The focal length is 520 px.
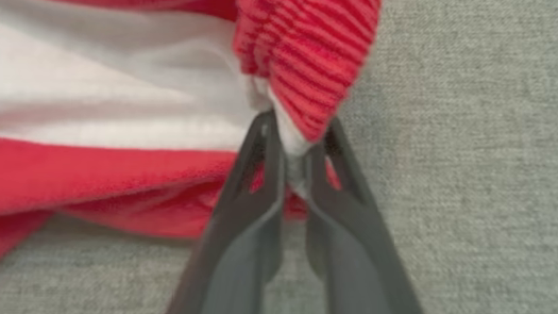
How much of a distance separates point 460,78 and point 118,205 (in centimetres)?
9.3

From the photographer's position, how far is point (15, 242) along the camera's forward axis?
124 millimetres

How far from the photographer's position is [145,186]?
0.350 ft

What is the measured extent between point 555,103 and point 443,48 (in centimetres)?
3.2

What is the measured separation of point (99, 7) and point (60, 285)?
6.3cm

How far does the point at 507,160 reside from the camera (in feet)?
0.418

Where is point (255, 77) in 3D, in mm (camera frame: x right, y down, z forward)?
(-4, -15, 98)

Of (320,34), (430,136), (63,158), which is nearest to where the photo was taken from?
(320,34)

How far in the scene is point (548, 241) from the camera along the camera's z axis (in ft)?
0.386

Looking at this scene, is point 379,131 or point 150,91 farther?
point 379,131

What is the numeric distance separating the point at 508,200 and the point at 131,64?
9.0 centimetres

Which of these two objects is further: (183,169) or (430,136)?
(430,136)

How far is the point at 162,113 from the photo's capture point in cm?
10.9

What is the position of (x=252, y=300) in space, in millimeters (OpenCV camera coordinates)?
(-3, 18, 69)

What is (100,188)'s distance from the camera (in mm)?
106

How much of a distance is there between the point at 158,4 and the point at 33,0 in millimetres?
27

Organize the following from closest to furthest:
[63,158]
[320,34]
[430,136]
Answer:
[320,34]
[63,158]
[430,136]

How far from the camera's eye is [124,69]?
0.108 metres

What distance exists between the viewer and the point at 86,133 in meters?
0.110

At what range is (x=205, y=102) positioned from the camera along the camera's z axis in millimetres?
108

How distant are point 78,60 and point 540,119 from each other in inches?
4.37

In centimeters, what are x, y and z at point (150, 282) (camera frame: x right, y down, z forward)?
(-2.9, 2.8, 12.1)
